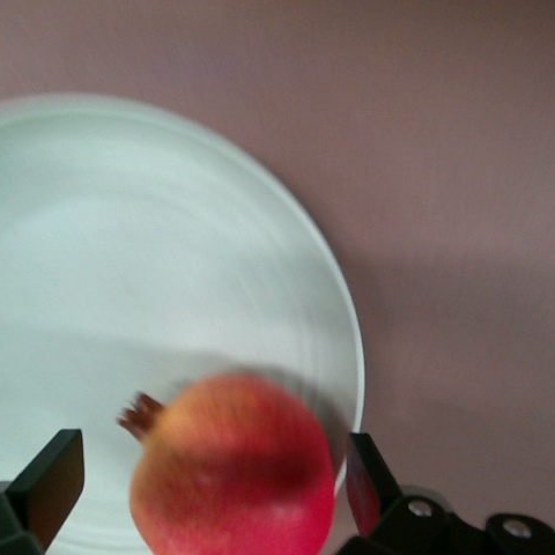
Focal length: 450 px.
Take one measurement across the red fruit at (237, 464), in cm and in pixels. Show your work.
True span ≈ 7.8 cm
Endpoints: (138, 464), (332, 464)
Span in pixels = 332 − 138 = 194 px
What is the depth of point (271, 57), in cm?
18.6
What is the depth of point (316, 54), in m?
0.186
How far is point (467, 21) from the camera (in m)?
0.181
